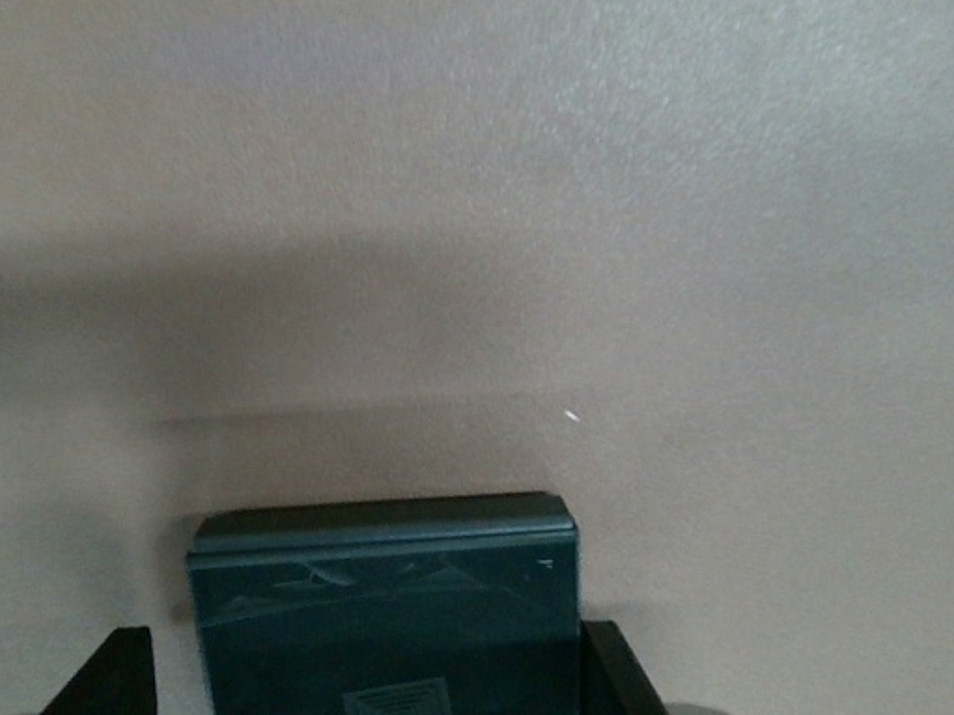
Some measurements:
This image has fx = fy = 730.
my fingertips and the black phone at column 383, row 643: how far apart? 3 cm in a straight line.
